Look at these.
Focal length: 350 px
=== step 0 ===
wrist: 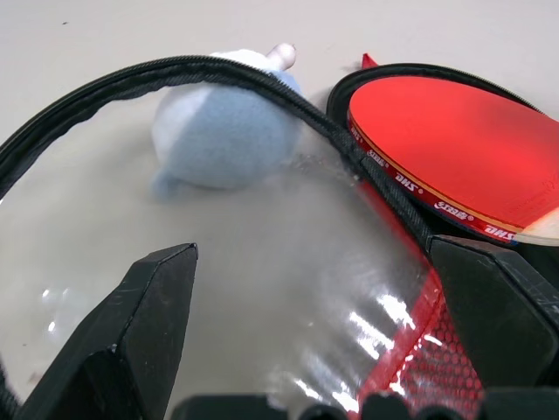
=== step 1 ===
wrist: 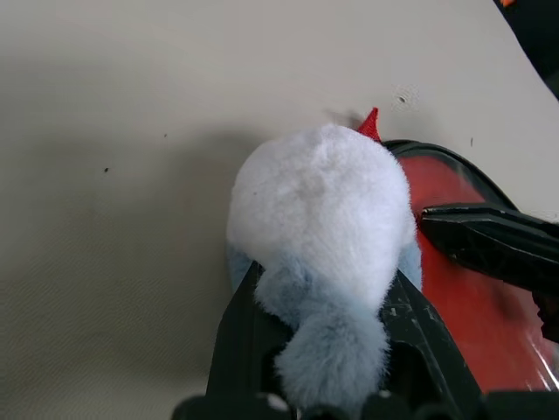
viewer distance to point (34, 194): 3.9 inches.
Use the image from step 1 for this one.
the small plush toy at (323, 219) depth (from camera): 2.6 inches.
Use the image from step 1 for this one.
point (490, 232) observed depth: 5.9 inches.
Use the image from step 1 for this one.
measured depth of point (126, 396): 3.6 inches.
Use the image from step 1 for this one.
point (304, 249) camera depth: 2.5 inches.
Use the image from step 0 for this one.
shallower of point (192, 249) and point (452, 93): Point (192, 249).
